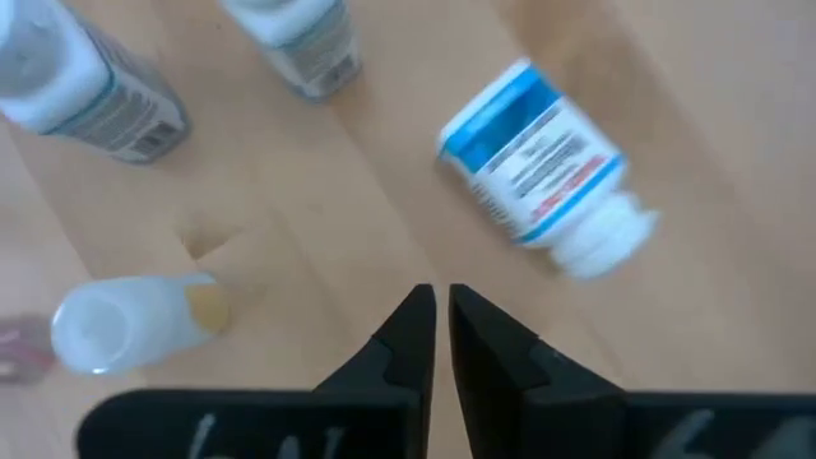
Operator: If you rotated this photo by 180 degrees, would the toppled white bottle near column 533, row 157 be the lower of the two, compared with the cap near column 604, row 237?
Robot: yes
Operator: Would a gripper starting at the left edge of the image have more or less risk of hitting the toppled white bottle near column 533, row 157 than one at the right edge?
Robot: less
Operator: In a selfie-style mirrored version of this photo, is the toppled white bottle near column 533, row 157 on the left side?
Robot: yes
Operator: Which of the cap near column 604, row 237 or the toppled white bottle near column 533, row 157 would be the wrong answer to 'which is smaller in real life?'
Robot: the toppled white bottle
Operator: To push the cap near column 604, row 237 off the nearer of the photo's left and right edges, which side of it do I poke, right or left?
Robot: left
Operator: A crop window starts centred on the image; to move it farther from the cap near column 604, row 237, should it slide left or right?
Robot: left
